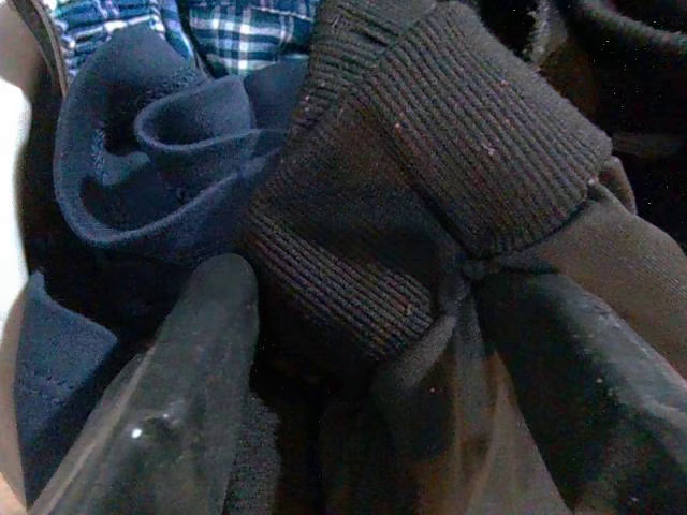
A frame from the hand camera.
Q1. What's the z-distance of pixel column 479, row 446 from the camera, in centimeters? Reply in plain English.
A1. That's 10 centimetres.

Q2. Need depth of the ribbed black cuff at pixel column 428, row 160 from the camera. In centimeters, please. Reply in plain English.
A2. Maybe 8 centimetres.

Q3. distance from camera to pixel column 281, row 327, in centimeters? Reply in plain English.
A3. About 10 centimetres.

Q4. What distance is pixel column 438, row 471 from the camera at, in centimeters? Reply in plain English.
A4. 10 centimetres, roughly.

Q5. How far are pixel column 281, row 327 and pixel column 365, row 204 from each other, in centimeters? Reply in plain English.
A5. Close to 3 centimetres.

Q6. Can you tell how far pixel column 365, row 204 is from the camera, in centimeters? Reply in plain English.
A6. The depth is 9 centimetres.

